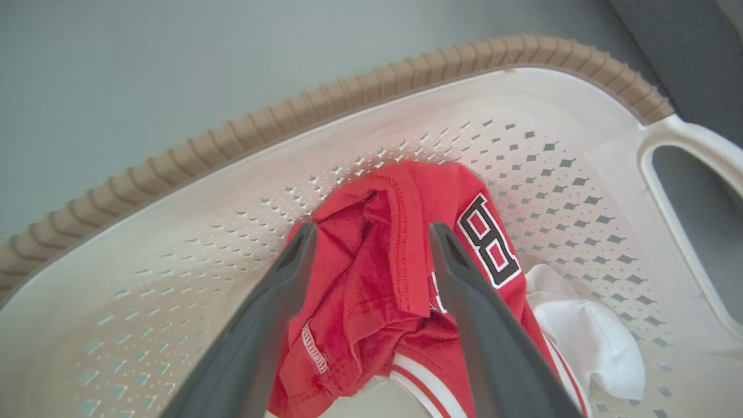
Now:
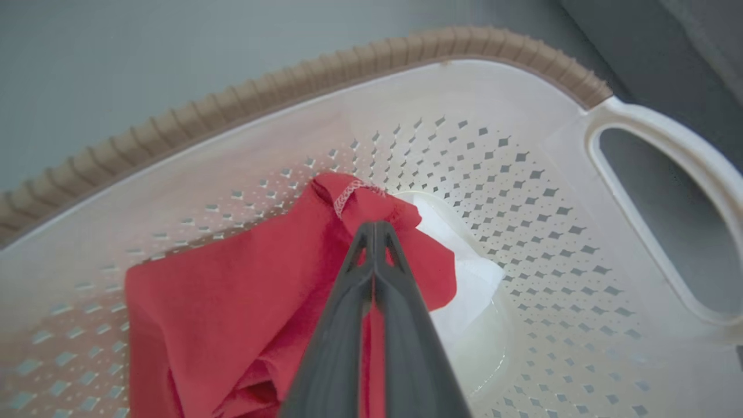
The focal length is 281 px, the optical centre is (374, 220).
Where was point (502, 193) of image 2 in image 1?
[540, 195]
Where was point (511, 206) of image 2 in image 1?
[547, 209]
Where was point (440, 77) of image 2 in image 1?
[499, 82]
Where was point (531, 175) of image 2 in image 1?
[575, 182]
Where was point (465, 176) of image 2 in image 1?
[502, 176]
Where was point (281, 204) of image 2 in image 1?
[325, 195]
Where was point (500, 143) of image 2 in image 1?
[546, 147]
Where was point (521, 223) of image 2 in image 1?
[556, 226]
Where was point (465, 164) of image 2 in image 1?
[504, 163]
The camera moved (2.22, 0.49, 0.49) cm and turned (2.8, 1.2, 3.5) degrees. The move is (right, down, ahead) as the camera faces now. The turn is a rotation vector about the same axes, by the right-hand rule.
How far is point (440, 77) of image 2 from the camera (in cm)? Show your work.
Same point in image 1: (499, 82)
Lens distortion: small
Without the rotation = (499, 82) rotated by (-2.8, -1.2, -3.5) degrees = (481, 93)
Parallax in x = 481 - 440 = 41 px
Pixels from centre = 481 - 374 = 107 px
Depth = (focal length · move right - pixels from centre · move ahead) / parallax = (281 · 2.22 - 107 · 0.49) / 41 = (623.82 - 52.43) / 41 = 571.39 / 41 = 13.9 cm
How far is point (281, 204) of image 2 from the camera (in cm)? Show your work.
Same point in image 1: (325, 195)
Lens distortion: small
Without the rotation = (325, 195) rotated by (-2.8, -1.2, -3.5) degrees = (318, 212)
Parallax in x = 318 - 281 = 37 px
Pixels from centre = 318 - 374 = -56 px
Depth = (focal length · move right - pixels from centre · move ahead) / parallax = (281 · 2.22 - (-56) · 0.49) / 37 = (623.82 - (-27.44)) / 37 = 651.26 / 37 = 17.6 cm
